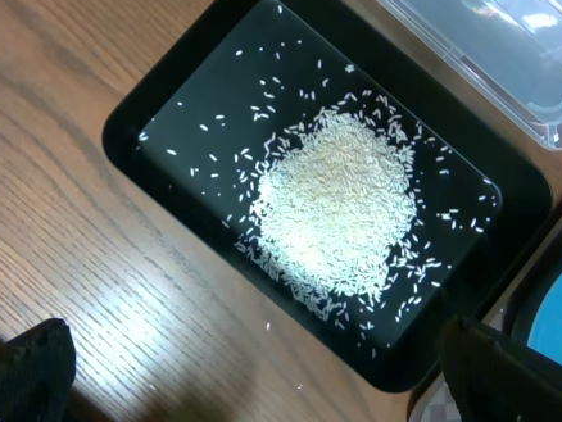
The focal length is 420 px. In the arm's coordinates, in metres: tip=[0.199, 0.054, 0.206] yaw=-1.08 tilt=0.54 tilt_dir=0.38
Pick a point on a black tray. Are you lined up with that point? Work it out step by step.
Black tray: at (272, 7)
Spot straight below the gripper: (234, 260)
Error right in the picture ~ 0.027 m
Error up in the picture ~ 0.194 m
Picture right, in the arm's axes = (cos(yaw), sin(yaw)) = (cos(-1.08), sin(-1.08)) = (0.471, -0.882)
Picture up, in the arm's axes = (-sin(yaw), cos(yaw)) = (0.882, 0.471)
Move = error right * picture right + error up * picture up = 0.027 * (0.471, -0.882) + 0.194 * (0.882, 0.471) = (0.184, 0.068) m
New position = tip + move = (0.199, 0.054) + (0.184, 0.068) = (0.383, 0.122) m
Distance to move = sqrt(0.184**2 + 0.068**2) = 0.196 m
Lined up (within 0.02 m)? 0.196 >= 0.02, so no
